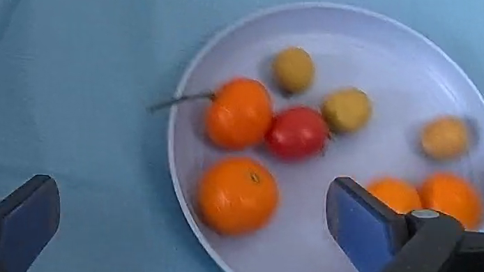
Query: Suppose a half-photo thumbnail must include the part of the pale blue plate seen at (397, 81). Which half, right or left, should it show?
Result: right
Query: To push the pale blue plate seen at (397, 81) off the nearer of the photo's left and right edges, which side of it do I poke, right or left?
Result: left
